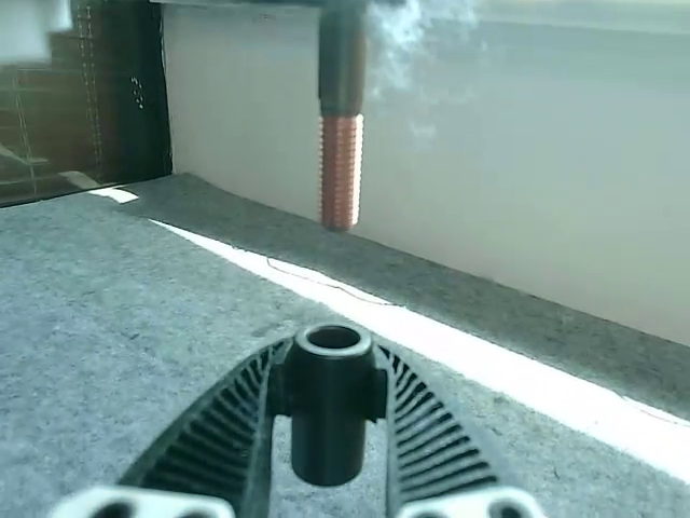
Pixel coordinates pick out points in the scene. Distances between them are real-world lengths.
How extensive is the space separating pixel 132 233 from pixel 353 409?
0.510m

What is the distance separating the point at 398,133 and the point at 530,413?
315 millimetres

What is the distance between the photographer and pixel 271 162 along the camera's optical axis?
0.645m

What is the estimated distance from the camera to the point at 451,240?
1.718 feet

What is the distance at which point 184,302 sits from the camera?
42.8 centimetres

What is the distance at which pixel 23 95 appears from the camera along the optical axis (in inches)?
23.39

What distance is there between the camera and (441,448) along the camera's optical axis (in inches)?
3.47

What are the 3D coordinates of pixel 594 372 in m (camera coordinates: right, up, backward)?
(0.183, -0.087, -0.377)

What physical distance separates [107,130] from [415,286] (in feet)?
1.625

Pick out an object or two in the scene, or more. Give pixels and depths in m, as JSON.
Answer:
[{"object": "black sleeve", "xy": [329, 403], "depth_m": 0.114}]

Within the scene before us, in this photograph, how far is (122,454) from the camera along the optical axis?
27.6 centimetres

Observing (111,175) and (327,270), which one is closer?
(327,270)

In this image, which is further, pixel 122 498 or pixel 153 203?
pixel 153 203

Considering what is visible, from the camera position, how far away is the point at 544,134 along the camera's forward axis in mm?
436

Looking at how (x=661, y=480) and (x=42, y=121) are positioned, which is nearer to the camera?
(x=661, y=480)

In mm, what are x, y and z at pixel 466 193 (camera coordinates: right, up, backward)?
(111, 68, -498)

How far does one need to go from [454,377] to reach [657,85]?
0.897 feet

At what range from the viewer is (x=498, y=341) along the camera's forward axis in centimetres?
40.6
